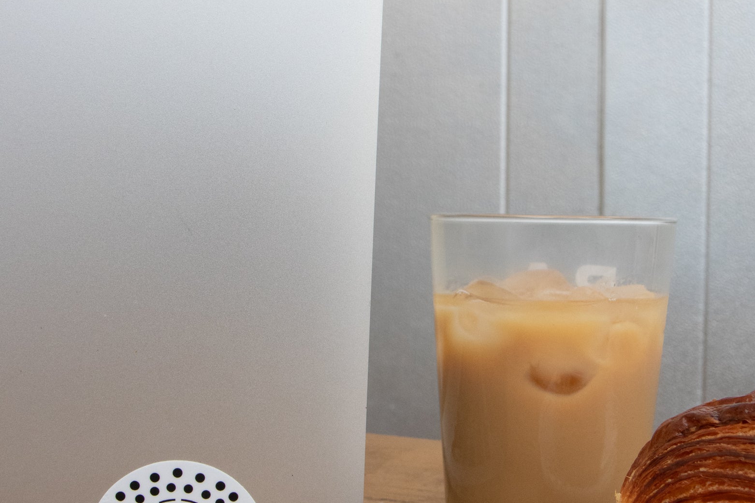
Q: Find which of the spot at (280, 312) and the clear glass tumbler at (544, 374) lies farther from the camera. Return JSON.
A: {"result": "clear glass tumbler at (544, 374)"}
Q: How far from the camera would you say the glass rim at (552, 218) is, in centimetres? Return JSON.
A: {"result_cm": 42.4}
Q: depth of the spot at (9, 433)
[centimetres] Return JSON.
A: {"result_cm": 36.5}
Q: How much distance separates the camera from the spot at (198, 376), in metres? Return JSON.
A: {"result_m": 0.368}
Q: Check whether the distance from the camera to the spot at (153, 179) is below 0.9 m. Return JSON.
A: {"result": true}
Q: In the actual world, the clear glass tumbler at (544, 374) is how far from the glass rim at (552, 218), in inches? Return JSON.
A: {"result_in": 2.0}
